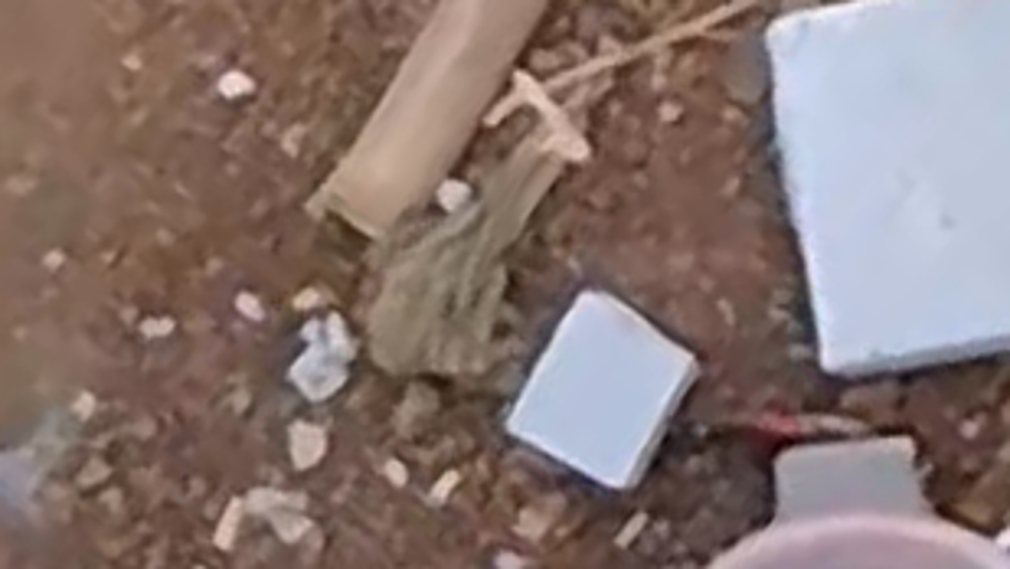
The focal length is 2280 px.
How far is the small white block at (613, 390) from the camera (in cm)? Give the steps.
Opposite edges: (644, 316), (560, 467)
Actual size ≈ 9.8 cm
Apparent size = √((644 - 560)² + (467 - 316)²) = 173 px
Distance = focal length × actual size / apparent size = 2280 × 9.8 / 173 = 129.2 cm
